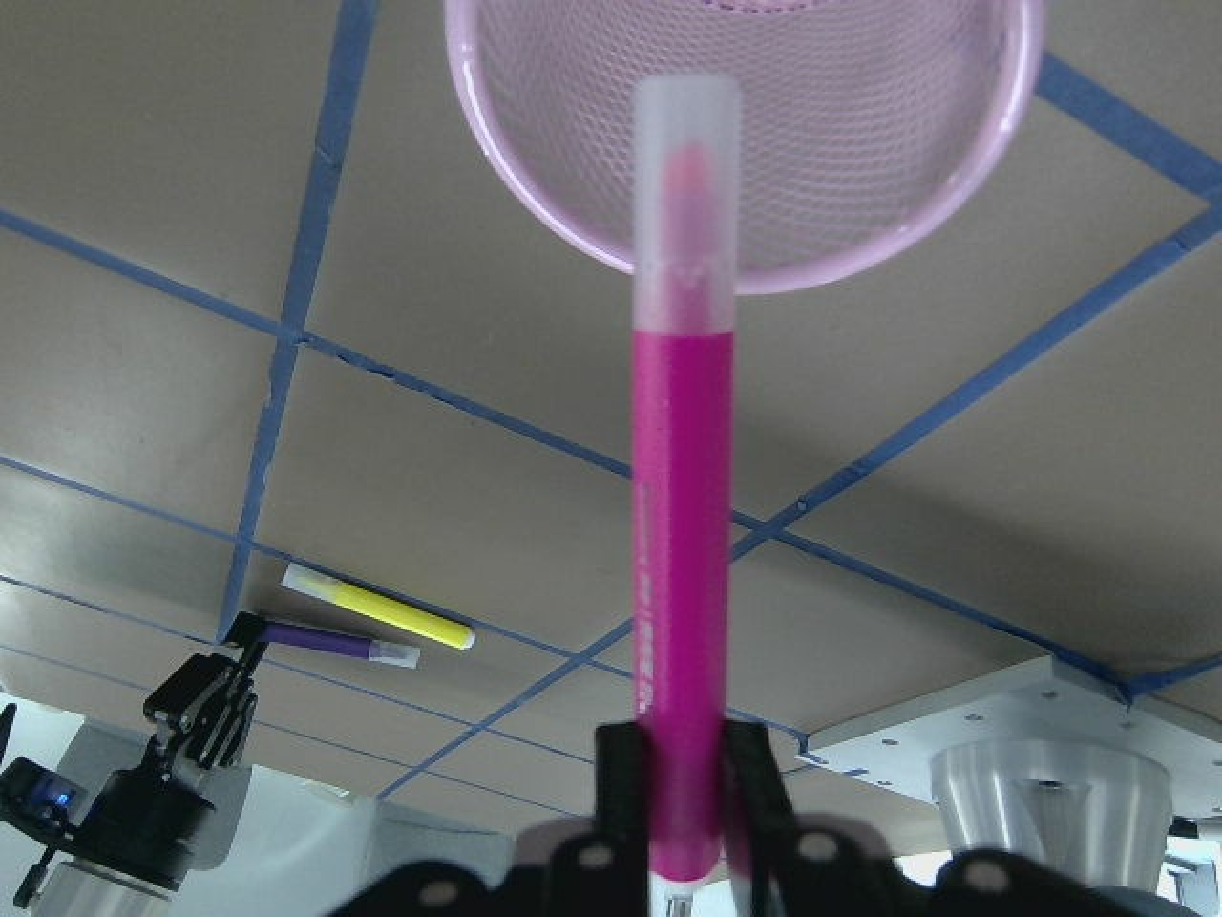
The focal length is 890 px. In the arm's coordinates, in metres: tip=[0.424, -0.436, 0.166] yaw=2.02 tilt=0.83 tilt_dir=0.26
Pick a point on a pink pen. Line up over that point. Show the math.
Pink pen: at (684, 228)
Where the gripper would land: (680, 778)
Error right in the image: about -0.010 m
Error up in the image: about 0.085 m
Image right, in the arm's axes = (cos(yaw), sin(yaw)) = (cos(2.02), sin(2.02)) = (-0.434, 0.901)
Image up, in the arm's axes = (-sin(yaw), cos(yaw)) = (-0.901, -0.434)
Move = error right * image right + error up * image up = -0.010 * (-0.434, 0.901) + 0.085 * (-0.901, -0.434) = (-0.072, -0.046) m
Goal = tip + move = (0.424, -0.436) + (-0.072, -0.046) = (0.352, -0.482) m
Length of the move = sqrt((-0.072)^2 + (-0.046)^2) = 0.085 m
Already lined up (within 0.02 m)? 0.085 >= 0.02, so no
